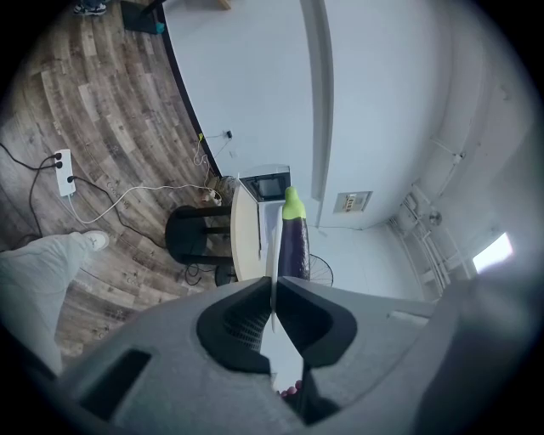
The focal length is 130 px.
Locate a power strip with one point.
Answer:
[60, 169]

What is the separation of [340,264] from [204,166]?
95.16 inches

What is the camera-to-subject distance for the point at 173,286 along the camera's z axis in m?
0.847

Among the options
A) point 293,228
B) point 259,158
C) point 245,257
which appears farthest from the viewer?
point 259,158

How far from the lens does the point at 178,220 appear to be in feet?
3.234

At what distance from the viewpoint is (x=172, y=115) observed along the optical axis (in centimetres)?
83.6

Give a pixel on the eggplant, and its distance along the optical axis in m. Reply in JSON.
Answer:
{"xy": [294, 241], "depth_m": 0.132}

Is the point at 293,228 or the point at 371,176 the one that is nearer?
the point at 293,228

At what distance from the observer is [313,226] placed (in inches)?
89.46

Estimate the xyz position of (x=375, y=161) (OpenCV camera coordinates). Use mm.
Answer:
(1212, -623, 1205)

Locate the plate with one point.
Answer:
[273,247]

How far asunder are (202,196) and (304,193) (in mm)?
1333

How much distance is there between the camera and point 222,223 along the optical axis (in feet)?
5.343

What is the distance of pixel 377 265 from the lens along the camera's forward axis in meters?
1.682

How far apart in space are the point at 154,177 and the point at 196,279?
1.045 m

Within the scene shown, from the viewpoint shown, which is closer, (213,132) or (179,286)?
(179,286)

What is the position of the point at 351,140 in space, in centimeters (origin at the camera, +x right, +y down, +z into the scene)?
(80.7, -75.6, 107.7)

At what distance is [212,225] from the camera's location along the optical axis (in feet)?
4.874

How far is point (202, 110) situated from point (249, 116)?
1.695 feet

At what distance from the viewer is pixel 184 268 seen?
3.280ft
